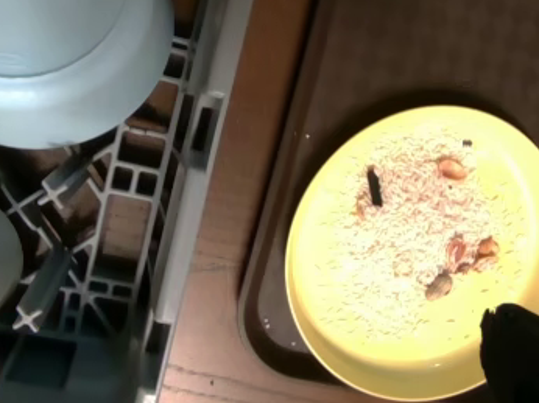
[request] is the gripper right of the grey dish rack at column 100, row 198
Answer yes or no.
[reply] yes
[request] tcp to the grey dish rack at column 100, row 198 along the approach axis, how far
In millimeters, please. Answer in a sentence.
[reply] The gripper's remaining advance to be level with the grey dish rack at column 100, row 198 is 171 mm.
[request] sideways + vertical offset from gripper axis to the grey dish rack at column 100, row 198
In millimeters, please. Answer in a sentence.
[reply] To center the grey dish rack at column 100, row 198 on the tool axis, the gripper moves 72 mm left and 71 mm down.
